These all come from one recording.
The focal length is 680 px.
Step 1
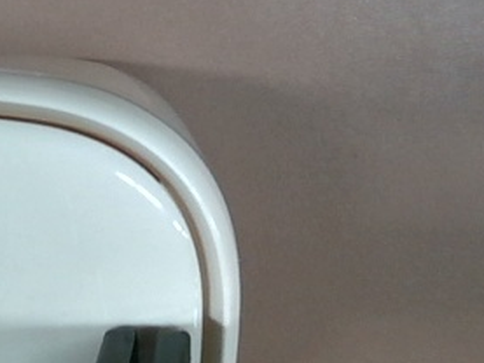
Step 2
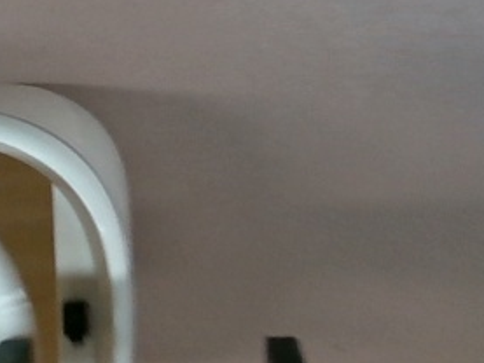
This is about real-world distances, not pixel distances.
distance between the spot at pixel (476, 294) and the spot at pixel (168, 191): 17.4cm
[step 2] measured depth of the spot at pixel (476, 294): 37.4cm
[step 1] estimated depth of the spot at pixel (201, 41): 27.7cm
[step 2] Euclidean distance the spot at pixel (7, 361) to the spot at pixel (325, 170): 23.1cm
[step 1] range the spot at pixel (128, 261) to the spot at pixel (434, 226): 19.6cm
